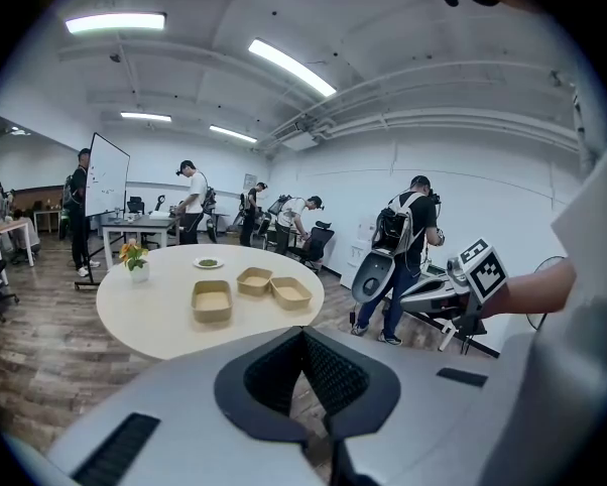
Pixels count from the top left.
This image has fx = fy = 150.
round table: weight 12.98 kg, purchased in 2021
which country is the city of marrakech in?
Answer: marrakech is in morocco.
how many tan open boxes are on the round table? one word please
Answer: three
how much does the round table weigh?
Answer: 12.98 kg
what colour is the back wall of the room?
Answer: the back wall is white.
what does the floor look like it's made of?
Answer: it looks like wood or wood-style planks.
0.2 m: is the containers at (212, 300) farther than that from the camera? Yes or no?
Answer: yes
